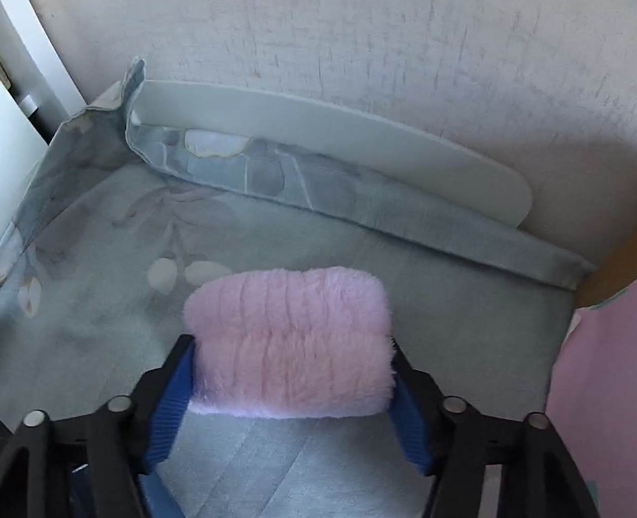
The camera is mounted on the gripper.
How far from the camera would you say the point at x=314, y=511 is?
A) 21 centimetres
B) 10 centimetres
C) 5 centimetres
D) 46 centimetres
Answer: B)
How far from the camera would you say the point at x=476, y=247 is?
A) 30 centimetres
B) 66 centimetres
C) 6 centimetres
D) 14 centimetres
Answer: D)
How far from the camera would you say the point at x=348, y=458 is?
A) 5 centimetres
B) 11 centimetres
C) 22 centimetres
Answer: B)
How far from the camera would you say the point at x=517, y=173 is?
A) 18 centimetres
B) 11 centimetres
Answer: B)
